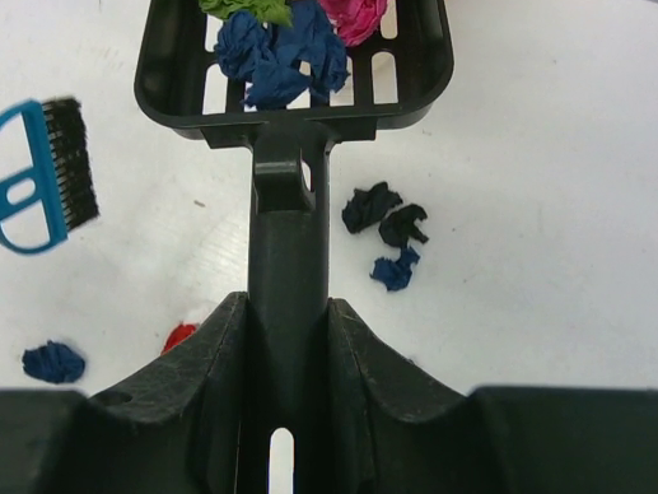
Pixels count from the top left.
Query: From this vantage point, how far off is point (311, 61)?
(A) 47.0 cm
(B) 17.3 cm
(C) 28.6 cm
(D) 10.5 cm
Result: B
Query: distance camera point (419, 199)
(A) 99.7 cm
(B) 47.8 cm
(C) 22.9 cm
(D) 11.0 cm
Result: B
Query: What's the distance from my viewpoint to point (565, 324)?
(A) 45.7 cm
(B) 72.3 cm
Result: A
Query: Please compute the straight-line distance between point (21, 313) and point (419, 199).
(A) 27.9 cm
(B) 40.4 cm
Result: B
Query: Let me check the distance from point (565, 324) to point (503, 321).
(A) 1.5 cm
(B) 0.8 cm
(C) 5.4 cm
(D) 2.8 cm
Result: C
